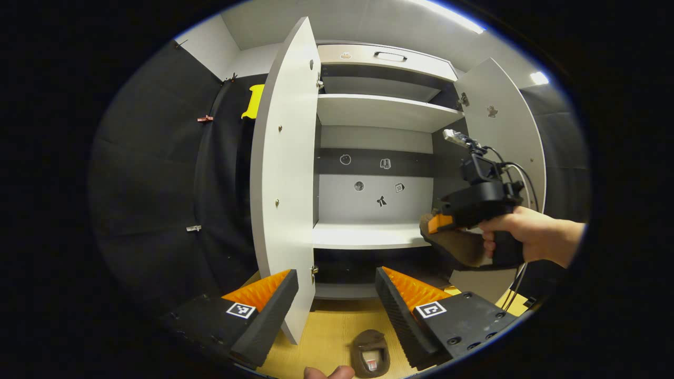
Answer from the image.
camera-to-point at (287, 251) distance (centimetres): 22
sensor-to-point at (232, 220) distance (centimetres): 81
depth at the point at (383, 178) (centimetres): 67
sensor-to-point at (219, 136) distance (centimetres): 76
